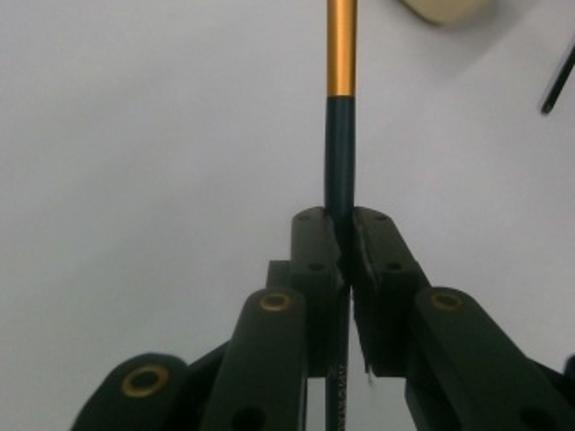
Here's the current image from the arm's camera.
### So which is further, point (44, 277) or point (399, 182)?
point (399, 182)

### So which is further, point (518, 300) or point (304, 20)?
point (304, 20)

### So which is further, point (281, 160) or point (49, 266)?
point (281, 160)

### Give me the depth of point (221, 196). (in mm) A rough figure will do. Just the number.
192

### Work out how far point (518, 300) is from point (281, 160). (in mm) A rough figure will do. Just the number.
138

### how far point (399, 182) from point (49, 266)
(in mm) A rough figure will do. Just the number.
171

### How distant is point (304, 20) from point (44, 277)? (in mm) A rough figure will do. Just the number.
200

